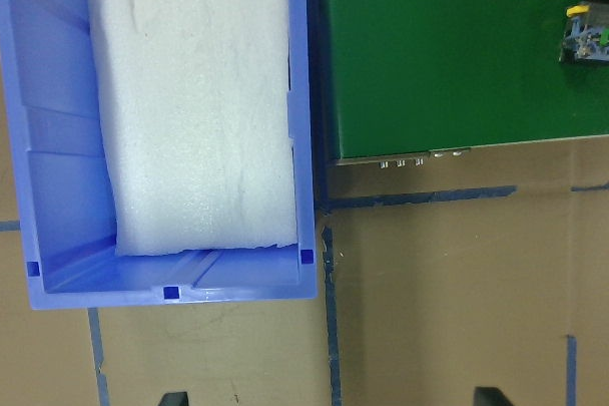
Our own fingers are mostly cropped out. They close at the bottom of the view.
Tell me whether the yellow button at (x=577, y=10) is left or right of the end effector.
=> right
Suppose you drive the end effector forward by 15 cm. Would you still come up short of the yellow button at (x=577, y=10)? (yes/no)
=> yes
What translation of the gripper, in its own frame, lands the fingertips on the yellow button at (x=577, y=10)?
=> 20.4 cm to the right / 20.5 cm up / 21.8 cm forward
